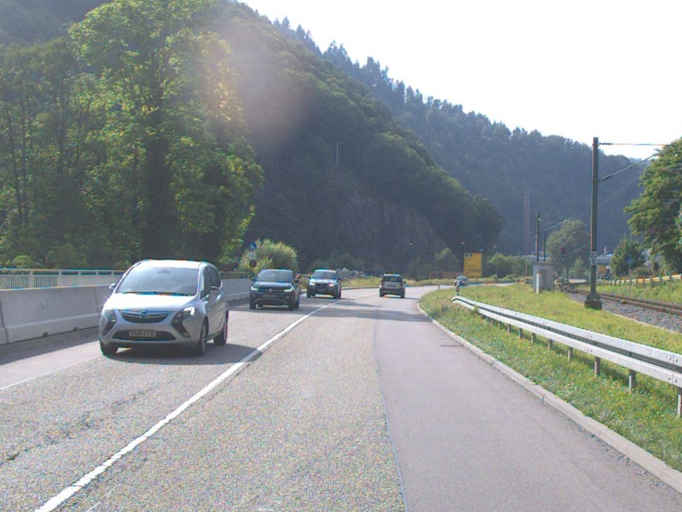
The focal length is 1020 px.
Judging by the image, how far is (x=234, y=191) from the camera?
6987 centimetres

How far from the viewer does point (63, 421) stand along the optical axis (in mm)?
10625

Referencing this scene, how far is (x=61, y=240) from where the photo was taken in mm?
52923

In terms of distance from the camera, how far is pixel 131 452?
29.6 ft

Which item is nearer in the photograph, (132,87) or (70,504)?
(70,504)

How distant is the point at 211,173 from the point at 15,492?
6285 centimetres

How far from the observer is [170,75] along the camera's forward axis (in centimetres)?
5759

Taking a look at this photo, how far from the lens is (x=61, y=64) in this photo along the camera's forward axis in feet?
179

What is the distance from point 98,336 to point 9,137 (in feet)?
120

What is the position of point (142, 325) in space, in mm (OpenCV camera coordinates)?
(-3538, 1184, 18639)

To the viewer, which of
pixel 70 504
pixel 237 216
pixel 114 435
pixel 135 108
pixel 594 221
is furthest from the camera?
pixel 237 216

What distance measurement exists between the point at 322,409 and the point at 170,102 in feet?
167

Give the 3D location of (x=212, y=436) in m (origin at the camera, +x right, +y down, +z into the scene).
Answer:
(-1.22, 1.63, 9.81)

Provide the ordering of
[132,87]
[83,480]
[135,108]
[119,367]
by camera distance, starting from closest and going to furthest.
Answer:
1. [83,480]
2. [119,367]
3. [132,87]
4. [135,108]

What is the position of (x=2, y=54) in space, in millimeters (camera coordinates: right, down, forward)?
(-18333, -10422, 57115)

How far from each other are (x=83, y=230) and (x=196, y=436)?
1992 inches

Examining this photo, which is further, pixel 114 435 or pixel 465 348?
pixel 465 348

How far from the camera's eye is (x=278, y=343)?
22.4 m

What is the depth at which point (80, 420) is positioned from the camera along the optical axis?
10822 mm

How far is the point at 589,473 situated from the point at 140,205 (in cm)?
5325

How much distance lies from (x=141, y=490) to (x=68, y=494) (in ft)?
1.64

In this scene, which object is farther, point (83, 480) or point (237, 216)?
point (237, 216)

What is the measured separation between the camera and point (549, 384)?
13.3 meters
